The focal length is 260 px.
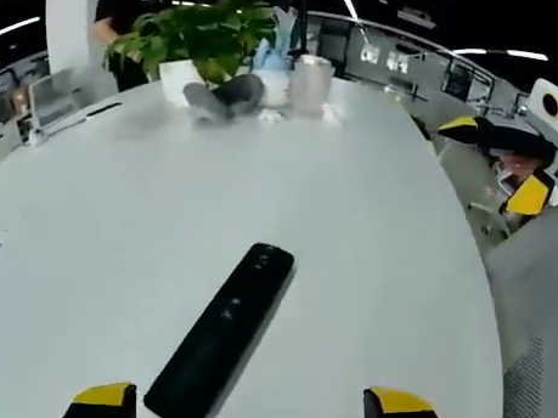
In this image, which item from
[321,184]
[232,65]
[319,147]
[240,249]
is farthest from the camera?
[232,65]

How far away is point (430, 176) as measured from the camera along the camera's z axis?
406 millimetres

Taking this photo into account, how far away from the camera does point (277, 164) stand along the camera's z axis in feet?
1.148

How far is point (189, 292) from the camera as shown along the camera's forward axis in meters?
0.179

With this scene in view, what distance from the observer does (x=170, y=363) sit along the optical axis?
0.407 feet

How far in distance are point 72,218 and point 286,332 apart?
0.275 m

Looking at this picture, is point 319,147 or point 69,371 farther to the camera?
point 319,147

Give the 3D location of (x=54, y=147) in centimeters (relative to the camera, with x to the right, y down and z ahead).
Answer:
(-52.5, -18.9, 43.5)

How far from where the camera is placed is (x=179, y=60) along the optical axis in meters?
0.461

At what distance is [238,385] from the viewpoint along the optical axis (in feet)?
0.419

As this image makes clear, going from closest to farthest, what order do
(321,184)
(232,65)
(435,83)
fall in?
(321,184)
(232,65)
(435,83)

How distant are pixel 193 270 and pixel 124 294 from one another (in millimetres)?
61

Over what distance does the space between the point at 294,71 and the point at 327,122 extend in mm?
136

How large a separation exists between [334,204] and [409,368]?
188 mm

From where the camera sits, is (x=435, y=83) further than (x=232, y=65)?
Yes

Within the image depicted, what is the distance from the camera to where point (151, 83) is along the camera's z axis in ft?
3.296

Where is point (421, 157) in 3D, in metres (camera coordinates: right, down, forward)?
(0.296, -0.122, 0.477)

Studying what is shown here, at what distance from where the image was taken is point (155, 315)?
0.521 ft

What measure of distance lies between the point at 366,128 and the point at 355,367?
530 millimetres

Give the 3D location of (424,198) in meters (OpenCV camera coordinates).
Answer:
(0.213, -0.025, 0.336)

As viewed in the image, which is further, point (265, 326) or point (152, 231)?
point (152, 231)

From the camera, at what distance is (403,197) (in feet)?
1.070

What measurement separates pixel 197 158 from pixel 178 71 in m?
0.302
